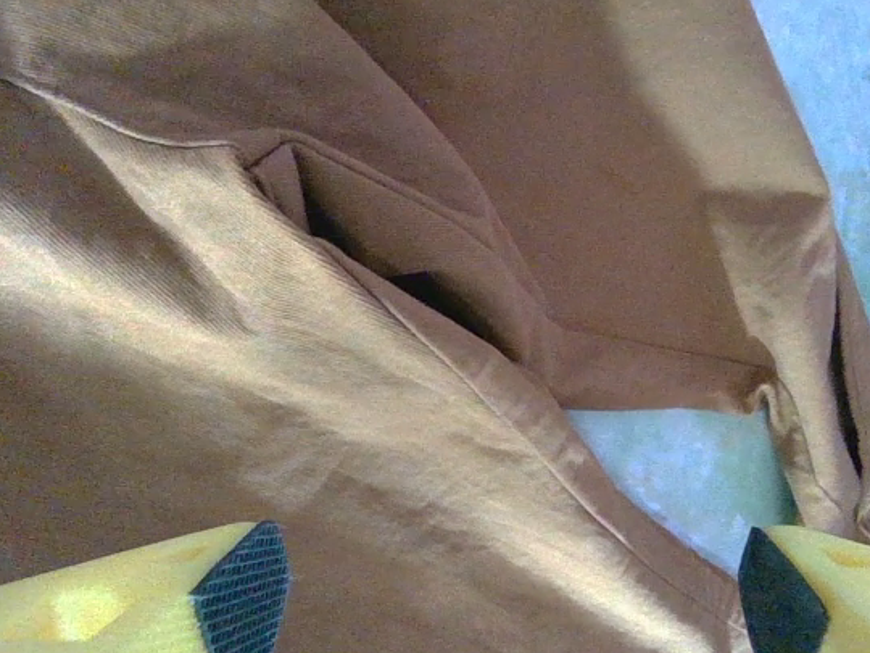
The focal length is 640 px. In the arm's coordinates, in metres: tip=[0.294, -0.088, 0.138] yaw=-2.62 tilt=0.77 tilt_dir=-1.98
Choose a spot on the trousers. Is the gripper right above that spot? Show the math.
Trousers: at (393, 418)
Spot straight below the gripper: (277, 392)
Offset right in the image ≈ 0.034 m
Offset up in the image ≈ -0.011 m
Image right, in the arm's axes = (cos(yaw), sin(yaw)) = (cos(-2.62), sin(-2.62)) = (-0.867, -0.498)
Image up, in the arm's axes = (-sin(yaw), cos(yaw)) = (0.498, -0.867)
Move = offset right * image right + offset up * image up = 0.034 * (-0.867, -0.498) + (-0.011) * (0.498, -0.867) = (-0.035, -0.007) m
New position = tip + move = (0.294, -0.088) + (-0.035, -0.007) = (0.259, -0.095) m
Length of the move = sqrt((-0.035)^2 + (-0.007)^2) = 0.036 m
Lined up (within 0.02 m)? 0.036 >= 0.02, so no
